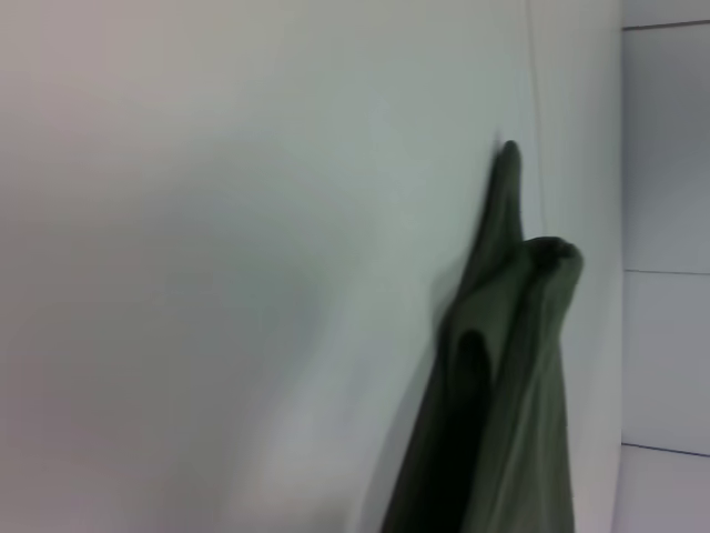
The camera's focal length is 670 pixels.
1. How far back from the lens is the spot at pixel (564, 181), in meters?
0.514
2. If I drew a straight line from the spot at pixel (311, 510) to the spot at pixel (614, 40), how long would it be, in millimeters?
779
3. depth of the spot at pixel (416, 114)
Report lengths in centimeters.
22.2
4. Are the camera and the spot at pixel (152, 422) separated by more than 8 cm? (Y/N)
Y
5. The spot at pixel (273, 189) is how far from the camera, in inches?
5.6
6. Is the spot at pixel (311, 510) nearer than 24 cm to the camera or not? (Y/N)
Y
